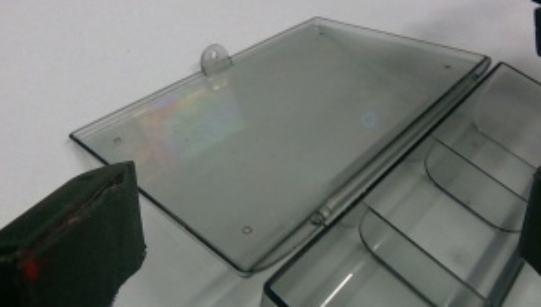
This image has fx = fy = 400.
(1) Camera-to-point (214,123) range (metres)?
Solution: ~0.218 m.
(2) the depth at point (413,291) (metres)?
Solution: ~0.165 m.
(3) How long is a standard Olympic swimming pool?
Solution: A standard Olympic swimming pool is 50 metres long.
(4) Give me the difference in range between point (492,31) and the lid at pixel (291,130), the first being farther. (Unit: metres)
Solution: ~0.102 m.
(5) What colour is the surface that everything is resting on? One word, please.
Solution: White
(6) Checking: how far is the lid at pixel (291,130) from point (130,178) (metres)?
Solution: ~0.143 m.
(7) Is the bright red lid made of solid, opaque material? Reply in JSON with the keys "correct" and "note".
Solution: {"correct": false, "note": "The lid is not bright red or opaque; it is clear, see-through plastic."}
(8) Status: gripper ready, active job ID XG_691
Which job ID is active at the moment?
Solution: The active job ID is XG_691.
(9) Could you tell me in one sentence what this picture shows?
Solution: A clear plastic box with curved dividers inside lies open on a pale surface, with dark gripper fingers at the edges of the view.
